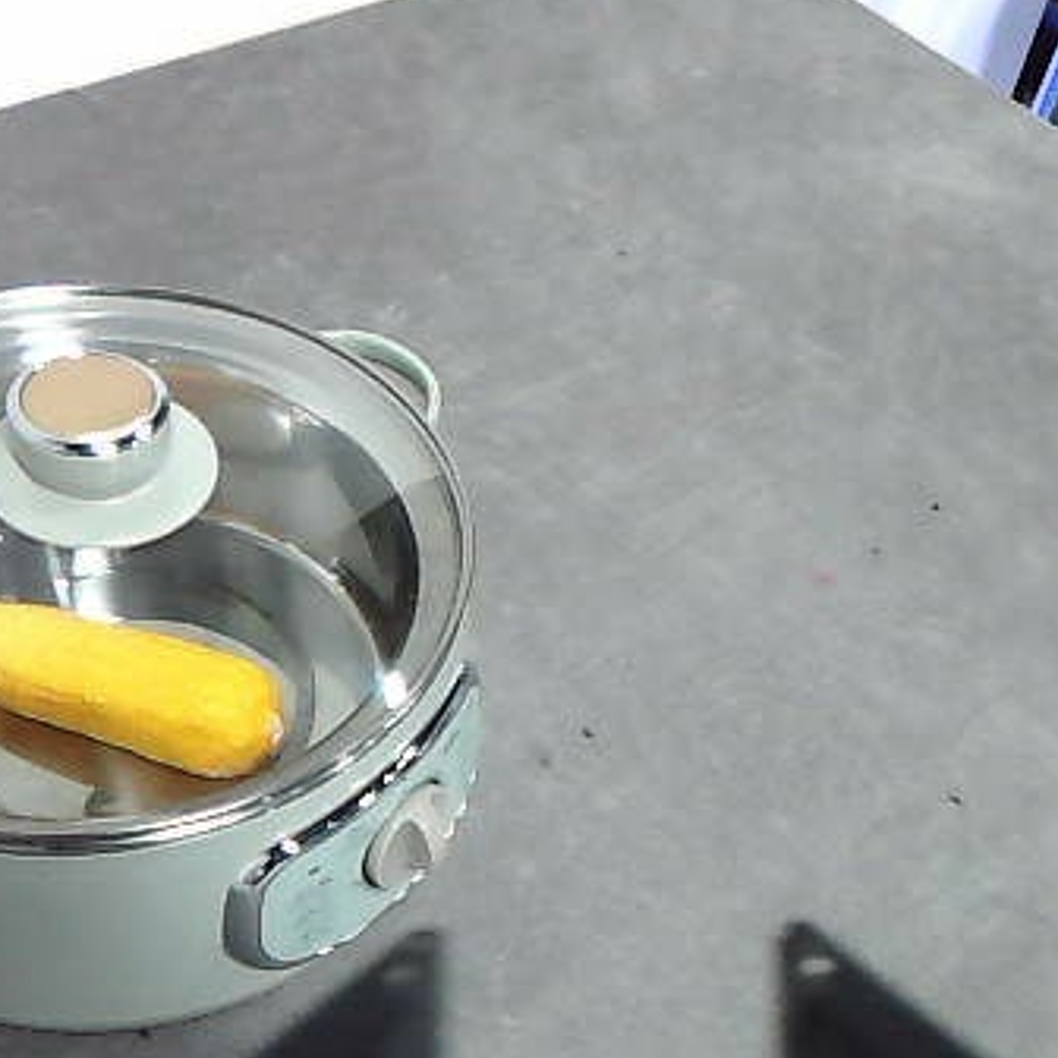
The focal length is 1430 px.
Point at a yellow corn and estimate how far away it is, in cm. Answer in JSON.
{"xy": [99, 691], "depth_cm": 49.3}
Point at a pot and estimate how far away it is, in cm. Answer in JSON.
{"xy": [55, 873], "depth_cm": 40.3}
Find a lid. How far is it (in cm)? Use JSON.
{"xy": [80, 448], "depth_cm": 41.2}
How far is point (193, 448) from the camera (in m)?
0.441
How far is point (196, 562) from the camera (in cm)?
56.7
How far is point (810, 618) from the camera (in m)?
0.680
